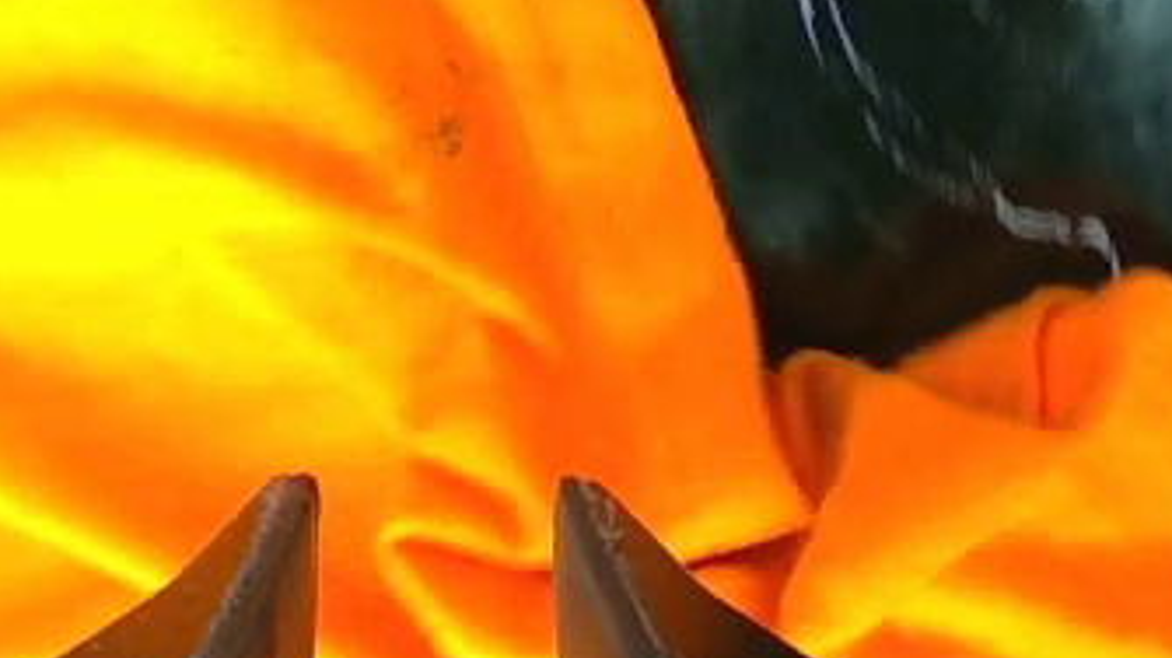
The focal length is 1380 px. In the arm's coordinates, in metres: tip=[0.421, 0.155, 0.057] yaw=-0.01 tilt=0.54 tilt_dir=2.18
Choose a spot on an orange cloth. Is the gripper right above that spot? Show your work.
Orange cloth: pixel (281, 159)
Going straight down, the gripper lands at: (541, 347)
Error right in the image: about -0.035 m
Error up in the image: about 0.024 m
Image right, in the arm's axes = (cos(yaw), sin(yaw)) = (cos(-0.01), sin(-0.01)) = (1.000, -0.010)
Image up, in the arm's axes = (-sin(yaw), cos(yaw)) = (0.010, 1.000)
Move = error right * image right + error up * image up = -0.035 * (1.000, -0.010) + 0.024 * (0.010, 1.000) = (-0.035, 0.024) m
Target = tip + move = (0.421, 0.155) + (-0.035, 0.024) = (0.386, 0.179) m
Length of the move = sqrt((-0.035)^2 + 0.024^2) = 0.042 m
Lined up (within 0.02 m)? 0.042 >= 0.02, so no
